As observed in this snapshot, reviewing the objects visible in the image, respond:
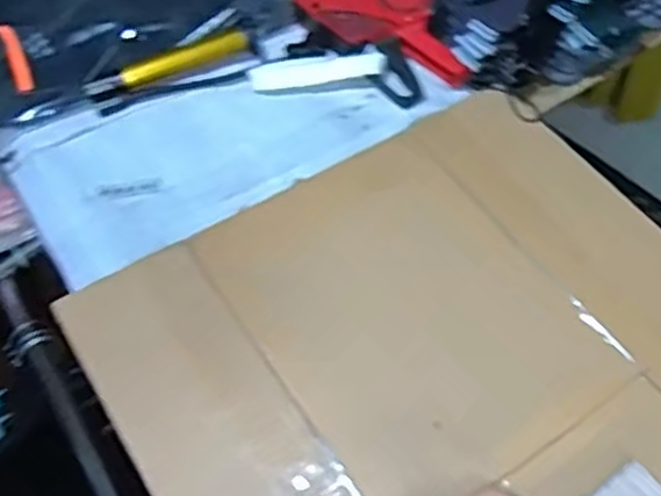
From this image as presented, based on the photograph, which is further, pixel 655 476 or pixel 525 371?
pixel 525 371

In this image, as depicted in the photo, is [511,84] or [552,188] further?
[511,84]

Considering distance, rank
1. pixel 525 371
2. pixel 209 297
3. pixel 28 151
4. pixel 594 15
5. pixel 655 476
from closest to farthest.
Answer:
pixel 655 476, pixel 525 371, pixel 209 297, pixel 28 151, pixel 594 15

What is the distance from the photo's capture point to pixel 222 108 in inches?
35.67

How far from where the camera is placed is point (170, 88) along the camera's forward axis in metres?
0.915

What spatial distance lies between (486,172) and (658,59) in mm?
1016

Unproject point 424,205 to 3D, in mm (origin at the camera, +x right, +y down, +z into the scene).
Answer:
(94, -42, 789)

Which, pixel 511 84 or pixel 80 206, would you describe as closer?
pixel 80 206

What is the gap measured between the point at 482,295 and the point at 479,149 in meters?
0.175

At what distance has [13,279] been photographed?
97.7 centimetres

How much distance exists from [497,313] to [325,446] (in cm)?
19.5

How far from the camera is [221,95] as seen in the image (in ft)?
3.012

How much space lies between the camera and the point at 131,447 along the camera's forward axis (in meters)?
0.671

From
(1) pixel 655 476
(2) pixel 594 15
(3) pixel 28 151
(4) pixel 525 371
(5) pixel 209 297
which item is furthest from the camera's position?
(2) pixel 594 15

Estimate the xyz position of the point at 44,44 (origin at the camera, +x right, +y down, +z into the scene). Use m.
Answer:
(-0.320, -0.232, 0.987)

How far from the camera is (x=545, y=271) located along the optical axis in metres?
0.732

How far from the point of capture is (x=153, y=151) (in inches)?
34.00

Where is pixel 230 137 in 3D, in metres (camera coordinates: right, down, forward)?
(-0.102, -0.116, 0.876)

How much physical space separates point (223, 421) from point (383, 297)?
0.573ft

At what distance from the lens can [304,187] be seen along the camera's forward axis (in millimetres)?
822

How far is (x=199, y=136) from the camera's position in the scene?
87.8cm

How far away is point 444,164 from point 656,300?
256 mm

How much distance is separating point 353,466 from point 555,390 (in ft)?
0.594
